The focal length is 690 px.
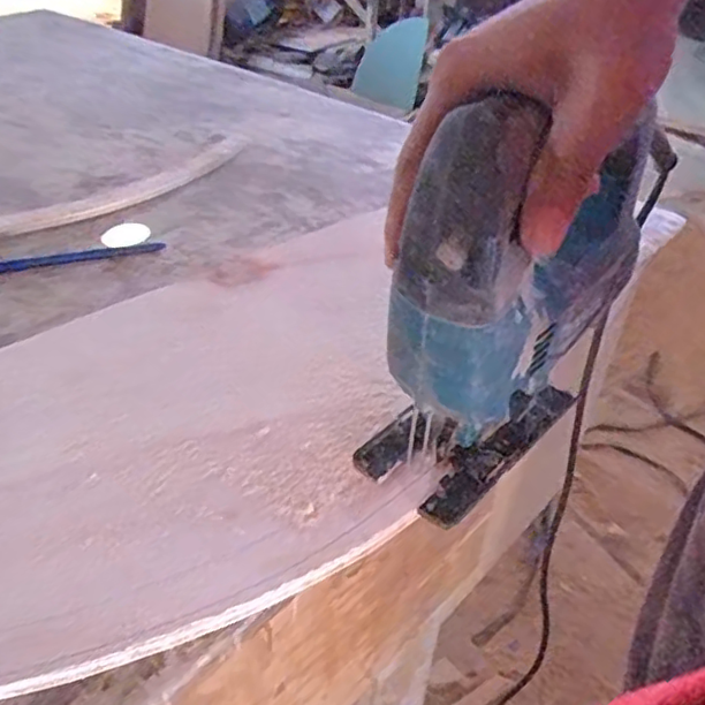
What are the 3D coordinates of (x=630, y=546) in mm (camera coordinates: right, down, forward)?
(575, 401, 1418)

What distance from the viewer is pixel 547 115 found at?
0.886ft

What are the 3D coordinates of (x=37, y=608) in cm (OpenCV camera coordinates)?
(-14.2, 11.5, 30.9)

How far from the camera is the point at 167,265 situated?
56.6cm

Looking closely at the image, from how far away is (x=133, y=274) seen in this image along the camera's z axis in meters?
0.55

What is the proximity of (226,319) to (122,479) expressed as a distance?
151mm

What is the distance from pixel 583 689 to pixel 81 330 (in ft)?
3.79

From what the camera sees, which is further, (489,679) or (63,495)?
(489,679)

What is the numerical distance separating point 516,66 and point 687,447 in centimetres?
164.4

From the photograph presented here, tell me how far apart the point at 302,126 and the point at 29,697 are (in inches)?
27.69

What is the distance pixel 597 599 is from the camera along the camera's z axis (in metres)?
1.37

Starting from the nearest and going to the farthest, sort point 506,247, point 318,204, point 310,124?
point 506,247 → point 318,204 → point 310,124

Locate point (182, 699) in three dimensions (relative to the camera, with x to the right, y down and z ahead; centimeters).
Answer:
(-7.7, 15.7, 31.0)

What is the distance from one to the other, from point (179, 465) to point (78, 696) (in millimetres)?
123

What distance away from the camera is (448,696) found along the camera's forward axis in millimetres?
1123

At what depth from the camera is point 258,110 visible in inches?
35.09

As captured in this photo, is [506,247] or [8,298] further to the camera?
[8,298]

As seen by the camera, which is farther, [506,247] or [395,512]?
[395,512]

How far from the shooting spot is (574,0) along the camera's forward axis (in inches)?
10.59

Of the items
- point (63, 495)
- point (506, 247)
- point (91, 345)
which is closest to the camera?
point (506, 247)

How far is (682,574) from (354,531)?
1.300 feet

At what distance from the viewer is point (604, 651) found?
1296mm

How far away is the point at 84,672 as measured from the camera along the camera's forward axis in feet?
0.96
